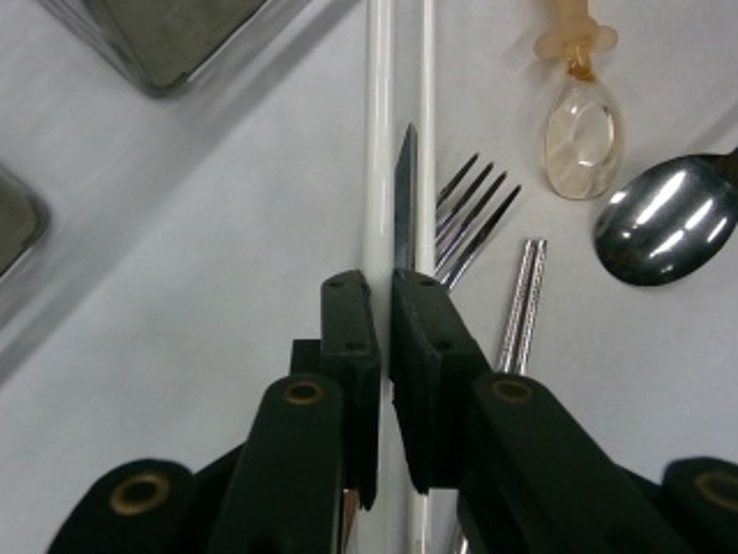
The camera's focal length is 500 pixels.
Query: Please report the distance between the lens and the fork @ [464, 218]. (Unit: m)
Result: 0.18 m
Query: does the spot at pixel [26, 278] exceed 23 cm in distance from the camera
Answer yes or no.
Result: no
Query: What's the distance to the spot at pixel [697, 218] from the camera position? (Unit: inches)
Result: 7 in
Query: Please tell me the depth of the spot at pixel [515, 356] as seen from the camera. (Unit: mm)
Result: 173 mm
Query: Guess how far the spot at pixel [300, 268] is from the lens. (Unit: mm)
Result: 169 mm
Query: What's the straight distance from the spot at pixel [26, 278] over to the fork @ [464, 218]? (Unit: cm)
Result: 15 cm
